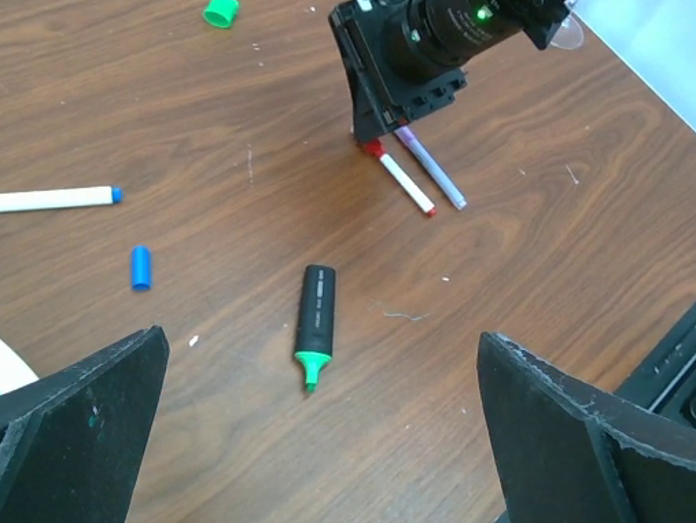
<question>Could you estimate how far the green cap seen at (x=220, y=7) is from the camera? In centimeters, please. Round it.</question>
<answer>51 centimeters or so.</answer>
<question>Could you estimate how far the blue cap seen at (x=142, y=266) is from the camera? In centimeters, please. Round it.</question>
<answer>38 centimeters or so.</answer>
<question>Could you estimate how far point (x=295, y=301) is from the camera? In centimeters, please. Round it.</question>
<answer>41 centimeters or so.</answer>
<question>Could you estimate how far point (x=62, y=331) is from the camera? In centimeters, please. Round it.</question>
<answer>36 centimeters or so.</answer>
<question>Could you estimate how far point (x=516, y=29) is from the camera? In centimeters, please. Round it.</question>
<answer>31 centimeters or so.</answer>
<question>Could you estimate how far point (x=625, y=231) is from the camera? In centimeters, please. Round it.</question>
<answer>55 centimeters or so.</answer>
